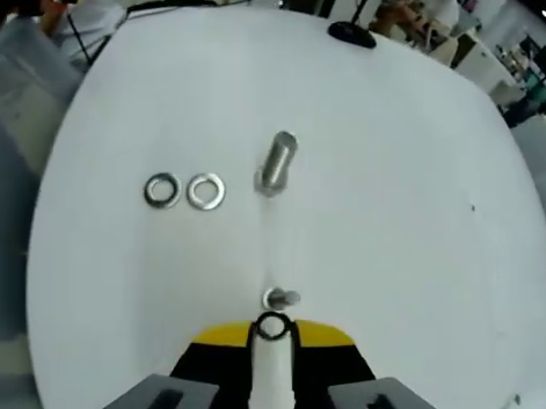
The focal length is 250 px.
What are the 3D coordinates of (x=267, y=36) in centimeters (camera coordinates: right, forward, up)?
(-0.7, 34.7, 28.5)

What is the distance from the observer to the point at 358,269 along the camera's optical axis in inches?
8.51

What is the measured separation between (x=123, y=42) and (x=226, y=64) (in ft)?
0.675

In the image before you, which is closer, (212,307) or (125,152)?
(212,307)

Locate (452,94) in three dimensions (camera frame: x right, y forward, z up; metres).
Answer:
(0.441, 0.440, 0.274)

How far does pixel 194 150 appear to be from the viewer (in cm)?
23.1

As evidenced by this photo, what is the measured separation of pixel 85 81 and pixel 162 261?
0.297 m

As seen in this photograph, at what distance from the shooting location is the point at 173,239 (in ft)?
0.633

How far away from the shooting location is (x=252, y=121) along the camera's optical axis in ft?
0.849

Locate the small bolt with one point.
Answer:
(281, 299)

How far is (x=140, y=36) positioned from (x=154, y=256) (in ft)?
1.230

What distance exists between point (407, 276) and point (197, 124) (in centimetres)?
27.4

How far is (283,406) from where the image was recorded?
154 mm

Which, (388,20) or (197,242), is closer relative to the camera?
(197,242)

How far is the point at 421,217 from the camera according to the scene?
259 millimetres

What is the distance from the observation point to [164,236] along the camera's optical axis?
0.192 meters

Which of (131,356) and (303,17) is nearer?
(131,356)

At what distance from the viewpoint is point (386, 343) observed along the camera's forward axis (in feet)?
0.629

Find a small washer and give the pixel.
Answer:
(271, 328)
